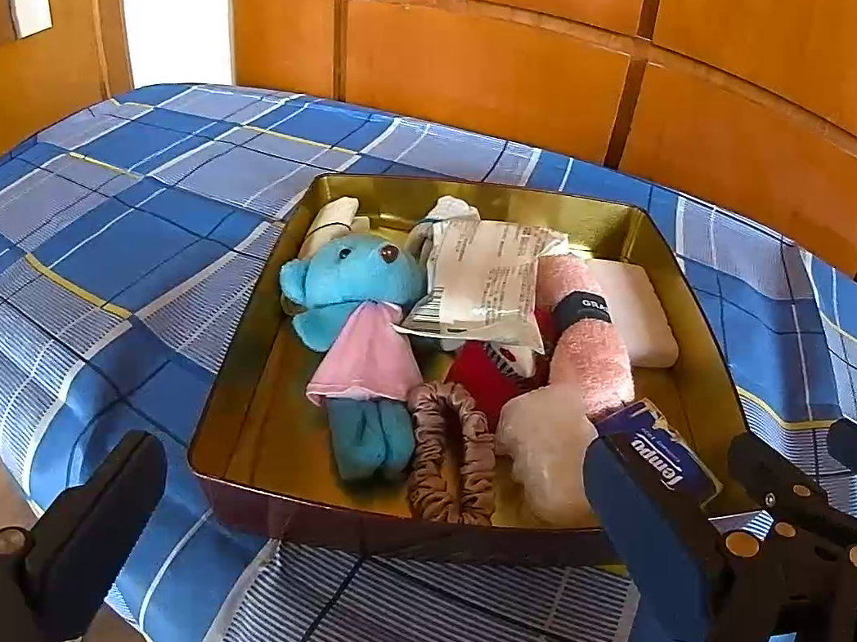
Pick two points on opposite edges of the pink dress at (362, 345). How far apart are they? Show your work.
Physical span ~ 5.1 cm
Edge pixels: (362, 304), (364, 399)
Span in the image = sqrt((364 - 362)**2 + (399 - 304)**2) = 95 px
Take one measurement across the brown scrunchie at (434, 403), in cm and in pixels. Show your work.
Physical span ~ 3.8 cm
Edge pixels: (413, 454), (493, 453)
Span in the image = sqrt((493 - 413)**2 + (454 - 453)**2) = 80 px
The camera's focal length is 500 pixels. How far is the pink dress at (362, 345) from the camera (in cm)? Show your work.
Depth = focal length * physical span / span in the image = 500 * 5.1 / 95 = 26.8 cm
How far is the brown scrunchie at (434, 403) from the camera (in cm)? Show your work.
Depth = focal length * physical span / span in the image = 500 * 3.8 / 80 = 23.8 cm
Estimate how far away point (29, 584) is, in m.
0.06
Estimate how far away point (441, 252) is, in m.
0.29
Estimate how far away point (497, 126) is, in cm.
57.9
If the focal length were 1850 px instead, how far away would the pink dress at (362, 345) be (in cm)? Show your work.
Depth = focal length * physical span / span in the image = 1850 * 5.1 / 95 = 99.3 cm
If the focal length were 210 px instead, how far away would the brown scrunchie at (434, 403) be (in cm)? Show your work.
Depth = focal length * physical span / span in the image = 210 * 3.8 / 80 = 10.0 cm
